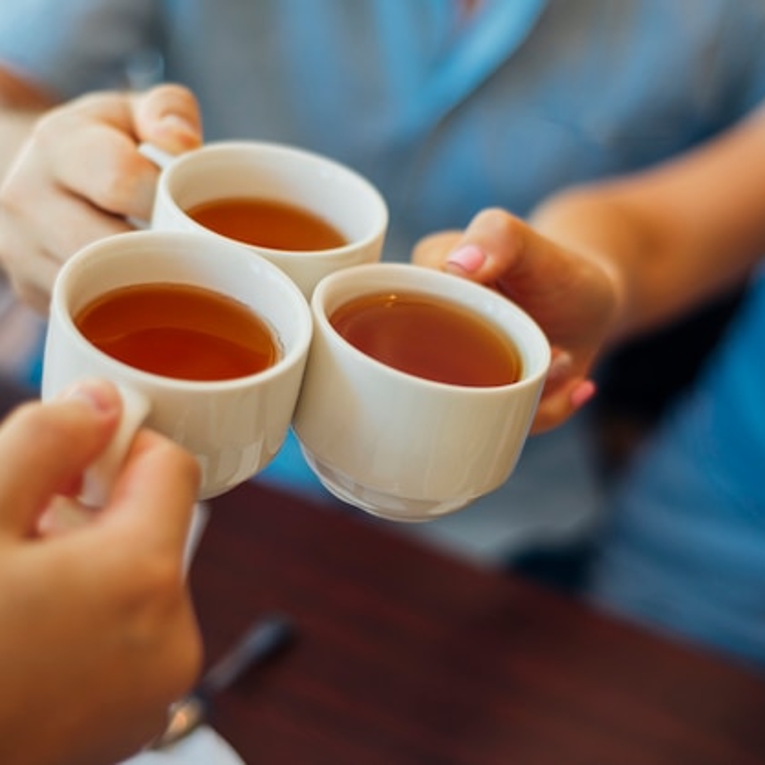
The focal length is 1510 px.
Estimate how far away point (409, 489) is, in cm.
52.9
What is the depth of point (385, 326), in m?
0.550
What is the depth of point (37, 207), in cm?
59.0
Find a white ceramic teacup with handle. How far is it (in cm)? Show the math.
Location: (182, 403)
Edge pixels: (79, 253), (277, 447)
Size in the image = sqrt((277 - 79)**2 + (447 - 253)**2) = 277 px
True size ~ 9.3 cm
Depth = focal length * true size / size in the image = 1510 * 9.3 / 277 = 50.7 cm
